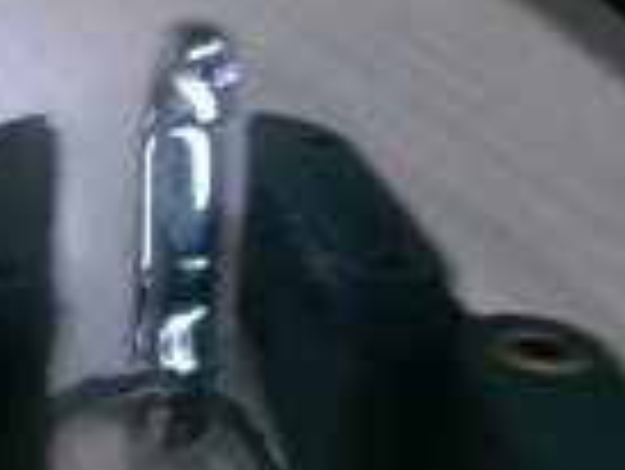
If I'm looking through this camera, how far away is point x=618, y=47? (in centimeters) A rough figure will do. Roughly 14 cm.
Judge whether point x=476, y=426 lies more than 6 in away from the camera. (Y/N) N
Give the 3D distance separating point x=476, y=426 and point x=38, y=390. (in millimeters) The distance is about 31 mm.
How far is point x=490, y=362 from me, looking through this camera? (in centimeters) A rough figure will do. 7 cm or so.
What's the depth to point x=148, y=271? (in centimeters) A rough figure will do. The camera is 9 cm from point x=148, y=271.
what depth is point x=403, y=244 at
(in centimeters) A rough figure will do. The depth is 8 cm.
